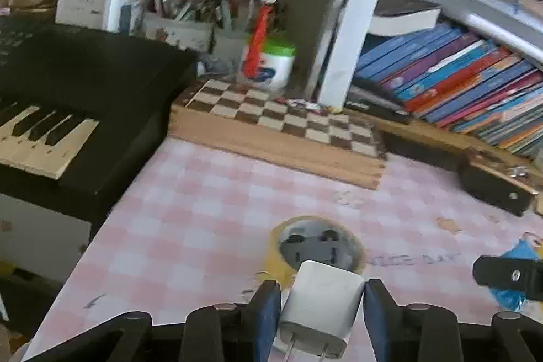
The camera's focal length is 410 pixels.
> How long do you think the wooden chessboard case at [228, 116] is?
I'd say 28.0cm.
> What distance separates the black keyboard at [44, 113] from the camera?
42.5cm.
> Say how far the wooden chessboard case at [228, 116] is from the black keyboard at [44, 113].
Around 24.0cm, point to point.
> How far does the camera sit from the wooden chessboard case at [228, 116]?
Close to 49.9cm.
